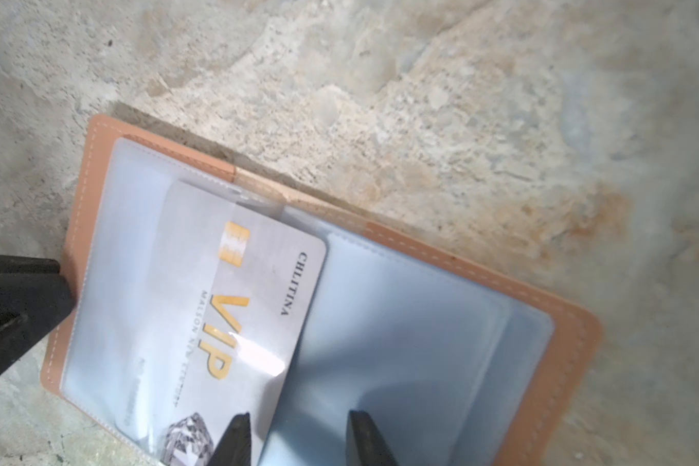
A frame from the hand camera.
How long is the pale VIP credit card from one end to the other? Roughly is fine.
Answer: 9 centimeters
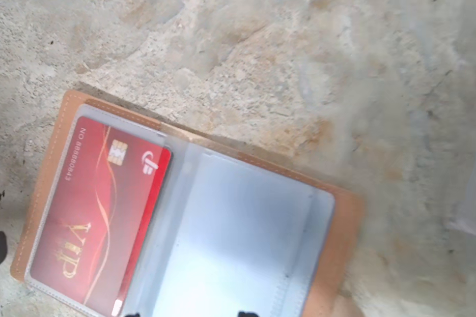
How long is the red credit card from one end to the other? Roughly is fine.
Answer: 9 centimeters
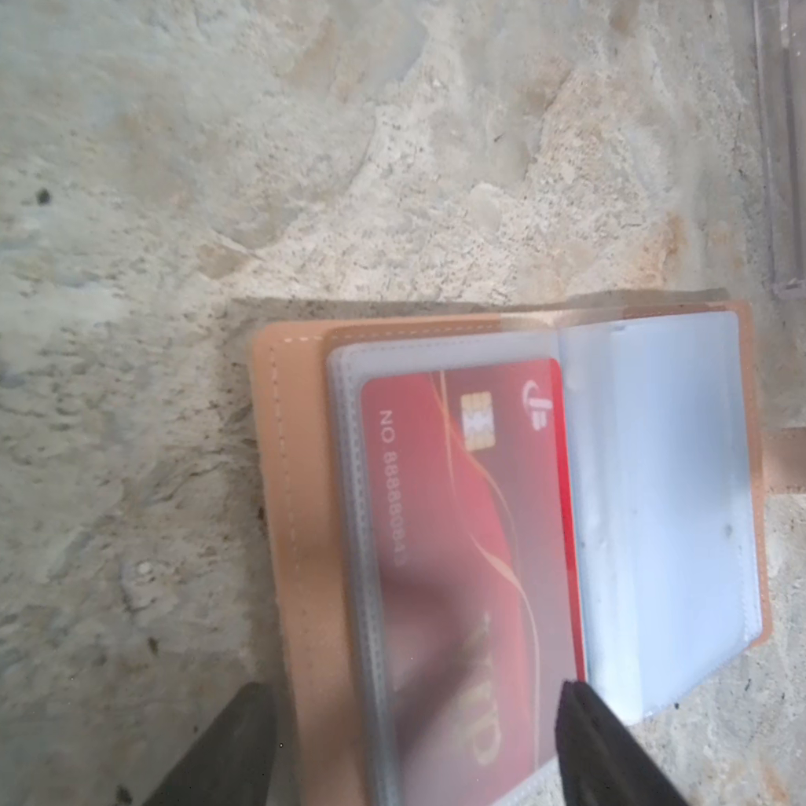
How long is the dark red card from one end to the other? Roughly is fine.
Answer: 8 centimeters
